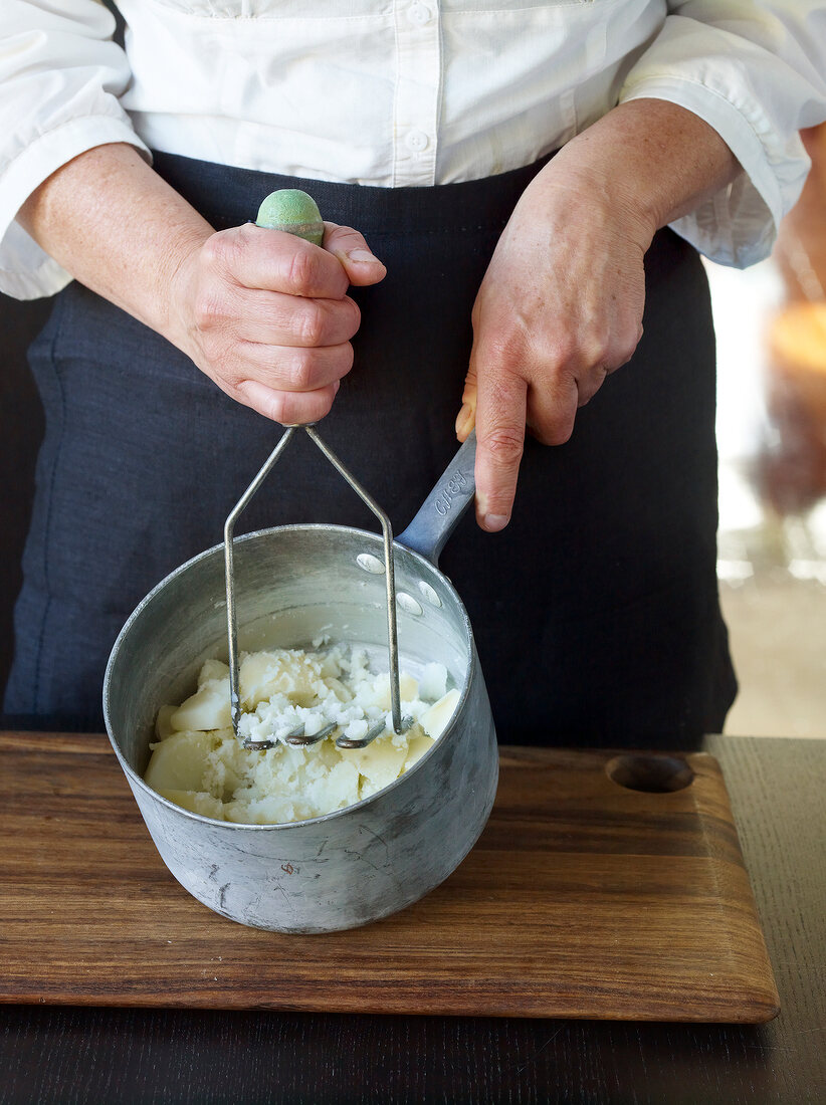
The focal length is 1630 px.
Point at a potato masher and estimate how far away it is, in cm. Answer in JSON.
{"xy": [392, 628], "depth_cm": 73.4}
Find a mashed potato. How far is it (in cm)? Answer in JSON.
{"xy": [272, 715], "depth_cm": 78.4}
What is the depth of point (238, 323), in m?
0.76
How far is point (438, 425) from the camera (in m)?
0.90
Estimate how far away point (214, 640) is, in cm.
82.7
